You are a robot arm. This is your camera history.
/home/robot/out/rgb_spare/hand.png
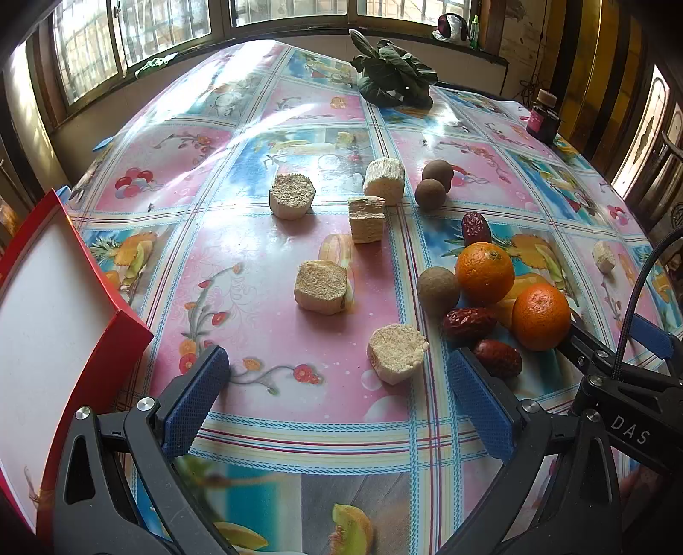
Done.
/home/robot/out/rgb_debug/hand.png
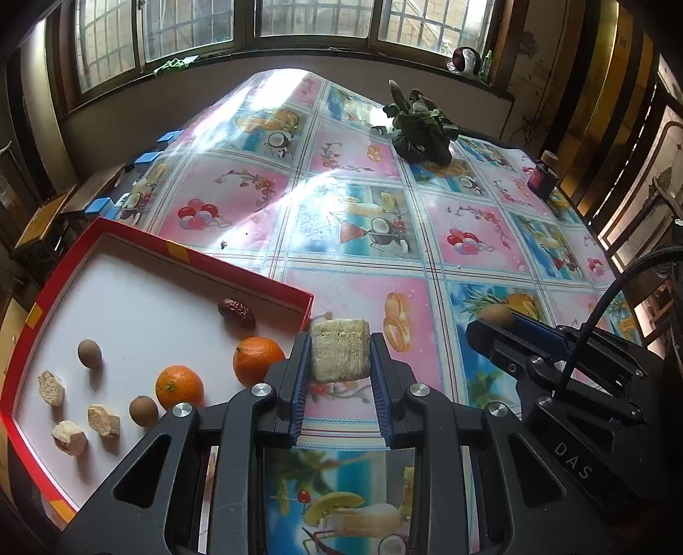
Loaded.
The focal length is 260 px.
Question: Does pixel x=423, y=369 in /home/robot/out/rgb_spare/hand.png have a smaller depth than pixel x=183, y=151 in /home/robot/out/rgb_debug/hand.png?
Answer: yes

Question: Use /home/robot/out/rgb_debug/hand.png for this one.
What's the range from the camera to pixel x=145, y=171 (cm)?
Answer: 28.5

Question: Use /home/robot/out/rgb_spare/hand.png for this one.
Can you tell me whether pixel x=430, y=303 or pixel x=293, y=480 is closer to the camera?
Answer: pixel x=293, y=480

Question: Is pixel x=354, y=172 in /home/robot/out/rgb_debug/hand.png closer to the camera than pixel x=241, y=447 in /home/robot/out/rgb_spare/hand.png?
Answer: no

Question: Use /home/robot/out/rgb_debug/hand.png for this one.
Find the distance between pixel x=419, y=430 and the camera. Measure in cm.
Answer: 6.6

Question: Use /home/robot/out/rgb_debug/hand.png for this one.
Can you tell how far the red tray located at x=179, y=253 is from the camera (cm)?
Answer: 19.2

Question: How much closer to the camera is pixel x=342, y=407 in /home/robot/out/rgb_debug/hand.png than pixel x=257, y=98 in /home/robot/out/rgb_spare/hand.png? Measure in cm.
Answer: 11.0

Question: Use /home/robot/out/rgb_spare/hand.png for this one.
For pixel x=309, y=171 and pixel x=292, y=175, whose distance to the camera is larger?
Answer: pixel x=309, y=171

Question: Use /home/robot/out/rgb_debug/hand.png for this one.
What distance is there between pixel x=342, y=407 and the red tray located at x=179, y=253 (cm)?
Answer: 17.6

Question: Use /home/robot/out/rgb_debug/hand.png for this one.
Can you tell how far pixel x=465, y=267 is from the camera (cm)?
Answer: 25.1

